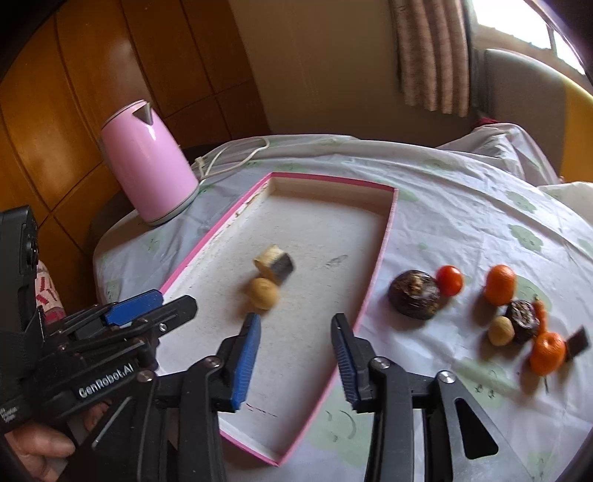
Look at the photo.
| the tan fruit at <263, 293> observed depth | 19.2 cm |
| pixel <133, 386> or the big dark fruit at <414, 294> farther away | The big dark fruit at <414, 294> |
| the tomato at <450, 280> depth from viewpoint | 16.5 cm |
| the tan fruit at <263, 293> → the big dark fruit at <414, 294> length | 12.6 cm |
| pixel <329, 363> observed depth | 16.2 cm |
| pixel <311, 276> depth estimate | 22.2 cm |
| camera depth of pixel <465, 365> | 13.2 cm |
